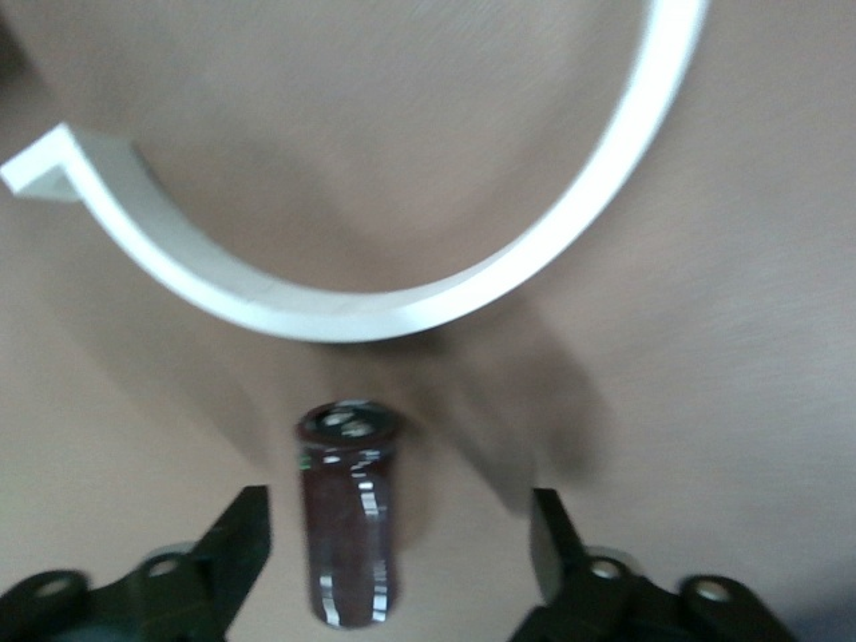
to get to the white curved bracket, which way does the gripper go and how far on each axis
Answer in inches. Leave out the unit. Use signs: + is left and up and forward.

[3.1, 4.2, -0.8]

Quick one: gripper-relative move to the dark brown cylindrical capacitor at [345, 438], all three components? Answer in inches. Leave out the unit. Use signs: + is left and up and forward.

[0.5, 1.3, -0.7]

